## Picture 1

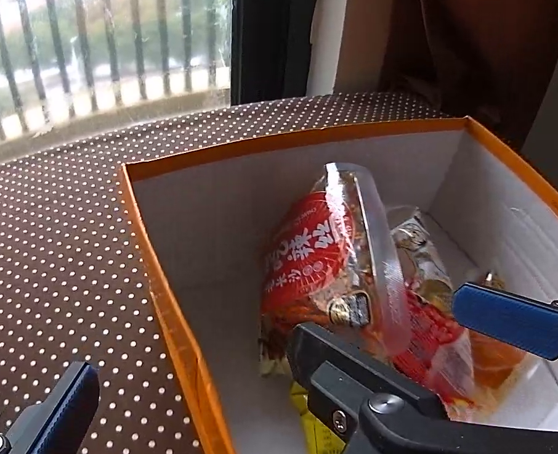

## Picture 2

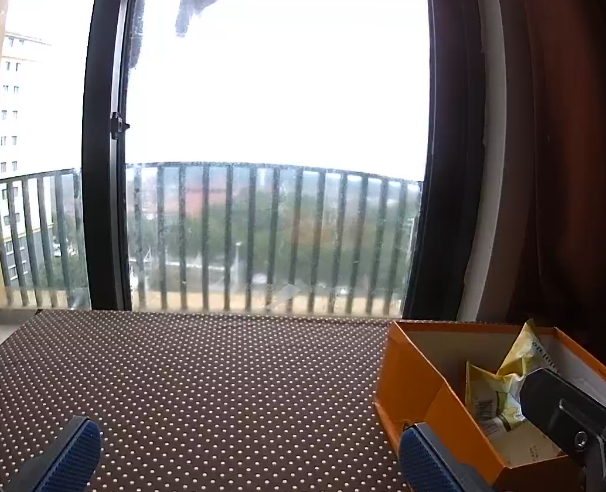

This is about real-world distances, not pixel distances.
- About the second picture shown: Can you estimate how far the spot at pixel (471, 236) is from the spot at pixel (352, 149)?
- 32.1cm
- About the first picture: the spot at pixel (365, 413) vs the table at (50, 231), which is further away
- the table at (50, 231)
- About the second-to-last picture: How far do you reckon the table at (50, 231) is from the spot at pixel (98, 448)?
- 21.5cm
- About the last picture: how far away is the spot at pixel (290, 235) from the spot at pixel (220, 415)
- 45.3cm
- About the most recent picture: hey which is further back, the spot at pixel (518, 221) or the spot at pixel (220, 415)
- the spot at pixel (518, 221)
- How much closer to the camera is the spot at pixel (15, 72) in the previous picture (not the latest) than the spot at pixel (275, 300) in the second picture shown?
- 32.6cm
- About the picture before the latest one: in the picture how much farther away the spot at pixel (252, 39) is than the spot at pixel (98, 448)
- 39.5cm
